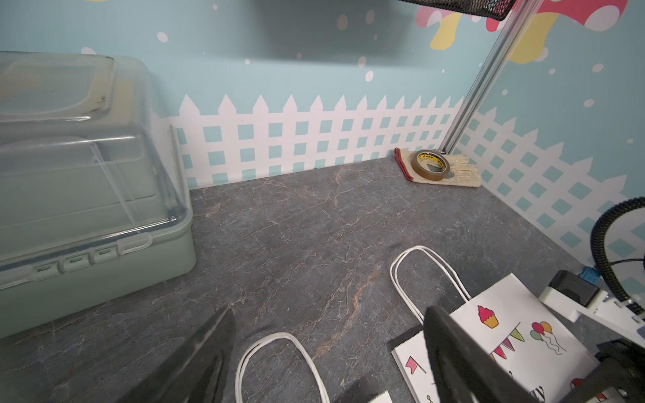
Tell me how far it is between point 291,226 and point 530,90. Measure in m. 0.674 meters
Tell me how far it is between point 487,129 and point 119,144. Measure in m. 0.825 meters
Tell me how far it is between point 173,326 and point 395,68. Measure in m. 0.589 meters
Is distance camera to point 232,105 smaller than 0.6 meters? yes
